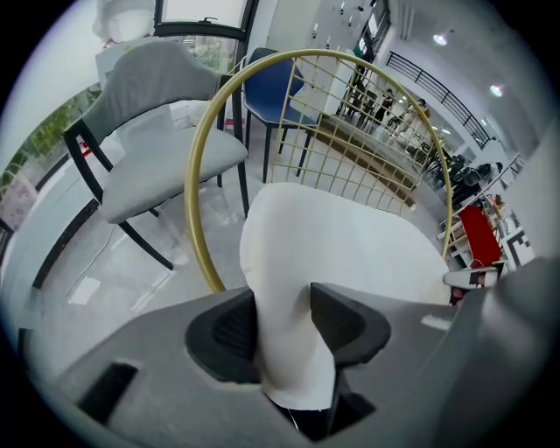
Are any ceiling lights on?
Yes, there are bright lights on the ceiling at the upper right.
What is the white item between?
The white item is between the two dark gripper fingers.
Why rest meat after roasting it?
Resting lets the juices settle, so less runs out when the meat is cut.
Point (361, 156) — depth in centimeters? No need to be exact. Just the number.
143
Determine the additional camera distance of point (202, 295) over the grey padded chair @ (166, 168). Use centimeters. No need to be exact. Just the number.
23
What is the true 3D distance from point (178, 171) to the grey padded chair @ (166, 168) in centimeters? No need to be exact. Just the number.
4
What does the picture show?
A fisheye view from a gripper holding something white in front of a round gold wire grid, with chairs and a bright, busy room beyond.
